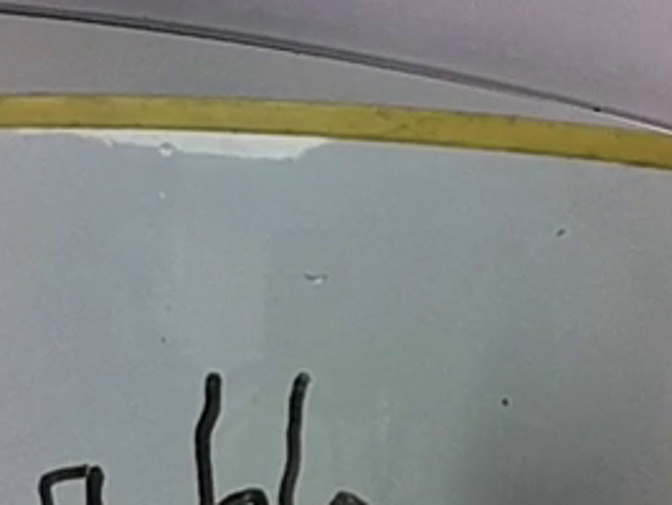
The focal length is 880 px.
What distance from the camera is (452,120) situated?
0.463ft

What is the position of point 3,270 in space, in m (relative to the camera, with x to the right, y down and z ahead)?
(-0.060, 0.002, 0.151)

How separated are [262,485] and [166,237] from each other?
4.9 centimetres

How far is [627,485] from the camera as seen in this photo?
0.15 m

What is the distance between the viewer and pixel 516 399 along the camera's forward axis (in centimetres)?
14.9

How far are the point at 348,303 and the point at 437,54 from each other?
496mm

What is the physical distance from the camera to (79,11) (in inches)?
28.95

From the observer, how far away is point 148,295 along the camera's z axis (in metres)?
0.15

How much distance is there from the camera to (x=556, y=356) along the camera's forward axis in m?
0.15

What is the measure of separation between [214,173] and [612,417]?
0.08 m

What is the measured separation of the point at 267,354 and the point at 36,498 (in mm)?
57

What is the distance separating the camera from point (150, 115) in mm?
143

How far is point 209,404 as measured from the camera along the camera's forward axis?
6.03 inches

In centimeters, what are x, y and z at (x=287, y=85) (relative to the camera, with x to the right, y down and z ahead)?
(-3.2, -11.0, 56.5)

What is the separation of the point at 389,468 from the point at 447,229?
0.145ft

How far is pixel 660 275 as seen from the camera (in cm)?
14.3

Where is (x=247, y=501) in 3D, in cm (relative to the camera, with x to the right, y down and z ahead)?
(-1.7, 4.6, 15.7)

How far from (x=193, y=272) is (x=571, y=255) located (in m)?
0.06
